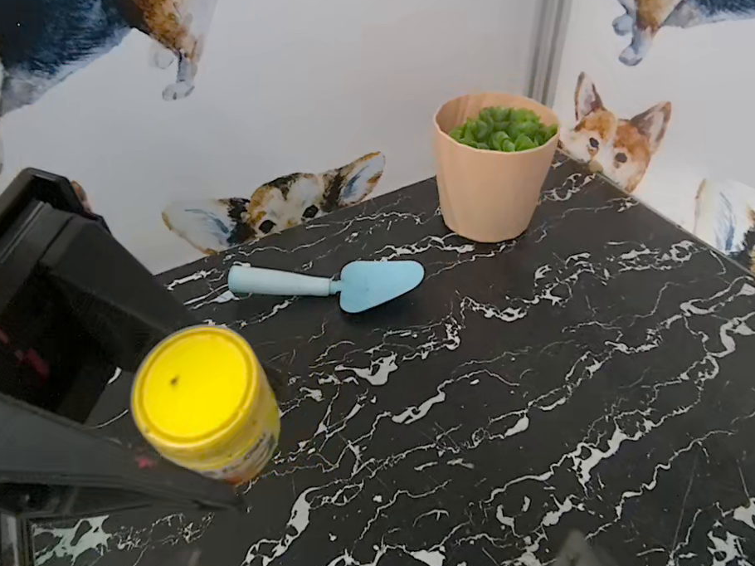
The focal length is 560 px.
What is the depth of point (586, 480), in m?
0.432
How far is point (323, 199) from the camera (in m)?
0.738
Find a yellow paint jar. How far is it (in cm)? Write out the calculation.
Pixel: (207, 413)
Edges: (169, 336), (242, 482)
Apparent size = √((242 - 169)² + (482 - 336)²) = 163 px
Real size ≈ 4.0 cm
Depth = focal length × real size / apparent size = 560 × 4.0 / 163 = 13.7 cm
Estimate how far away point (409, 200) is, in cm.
70.6
